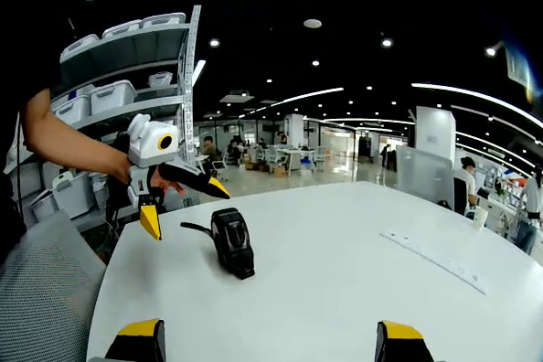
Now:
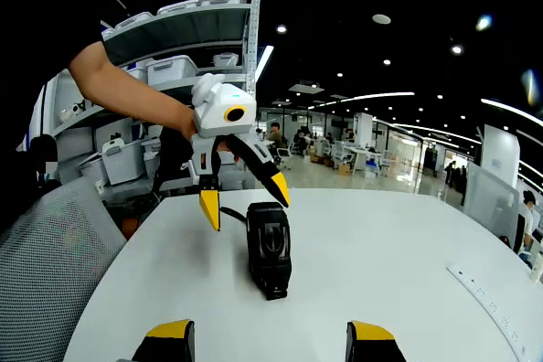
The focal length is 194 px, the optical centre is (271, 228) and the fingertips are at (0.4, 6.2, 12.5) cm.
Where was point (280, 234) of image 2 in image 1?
[241, 228]
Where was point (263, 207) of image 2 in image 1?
[224, 212]
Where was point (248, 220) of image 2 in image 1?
[212, 226]
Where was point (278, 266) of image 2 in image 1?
[243, 252]
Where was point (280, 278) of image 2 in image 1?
[247, 262]
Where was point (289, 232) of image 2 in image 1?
[246, 227]
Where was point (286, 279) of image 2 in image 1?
[251, 261]
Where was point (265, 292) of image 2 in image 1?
[238, 274]
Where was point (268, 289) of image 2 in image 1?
[240, 271]
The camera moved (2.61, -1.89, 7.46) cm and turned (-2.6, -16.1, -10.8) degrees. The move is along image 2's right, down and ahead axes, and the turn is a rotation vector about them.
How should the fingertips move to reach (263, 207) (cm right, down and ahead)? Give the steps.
Match in image 1: (224, 212)
Lens distortion: too large to triangulate
Estimated depth ≈ 22.2 cm
Right of the camera = (x - centre x) · depth / focal length = (263 - 271) · 22.2 / 194 = -0.9 cm
Down from the camera = (y - centre y) · depth / focal length = (207 - 228) · 22.2 / 194 = -2.4 cm
Offset = (right, down, depth) - fingertips = (-0.9, -2.4, 22.2) - (0.4, 6.2, 12.5) = (-1.3, -8.6, 9.7) cm
Would closing now pinch that exact spot? no
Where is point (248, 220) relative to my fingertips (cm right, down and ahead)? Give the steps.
Match in image 1: (212, 226)
Lens distortion: small
With the camera's turn undone = (212, 226) rotated by (2.6, 16.1, 10.8) degrees = (270, 212)
Parallax in x = 270 - 248 = 22 px
Pixels from centre = 270 - 271 = -1 px
Depth = (focal length · move right - pixels from centre · move ahead) / parallax = (194 · 2.61 - (-1) · 7.46) / 22 = (506.34 - (-7.46)) / 22 = 513.8 / 22 = 23.4 cm
Right of the camera = (x - centre x) · depth / focal length = (248 - 271) · 23.4 / 194 = -2.8 cm
Down from the camera = (y - centre y) · depth / focal length = (220 - 228) · 23.4 / 194 = -1.0 cm
Offset = (right, down, depth) - fingertips = (-2.8, -1.0, 23.4) - (0.4, 6.2, 12.5) = (-3.2, -7.2, 10.9) cm
Would closing now pinch that exact spot? no
